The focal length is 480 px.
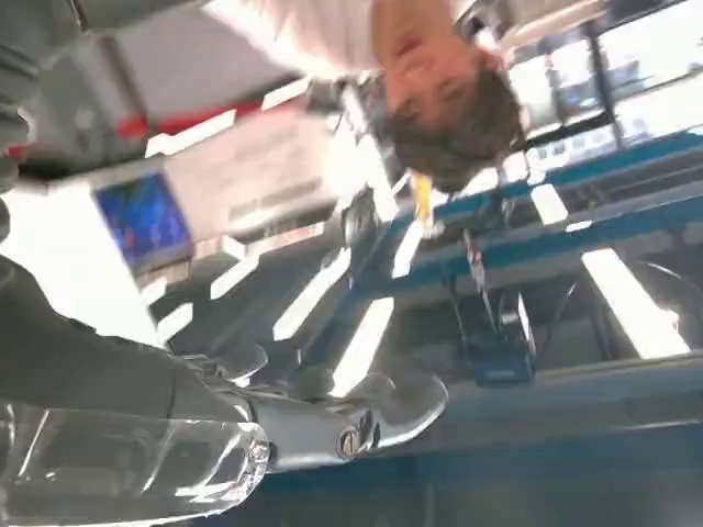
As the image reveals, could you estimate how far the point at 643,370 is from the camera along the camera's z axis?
5.764 ft

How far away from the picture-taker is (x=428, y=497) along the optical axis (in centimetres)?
191.4

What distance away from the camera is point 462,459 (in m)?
1.881

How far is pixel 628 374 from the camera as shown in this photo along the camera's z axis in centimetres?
177.9

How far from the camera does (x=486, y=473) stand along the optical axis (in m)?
1.848

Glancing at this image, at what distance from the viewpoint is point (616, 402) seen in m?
1.835

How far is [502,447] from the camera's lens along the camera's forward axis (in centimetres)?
183.0

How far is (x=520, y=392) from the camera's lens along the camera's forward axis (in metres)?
1.958
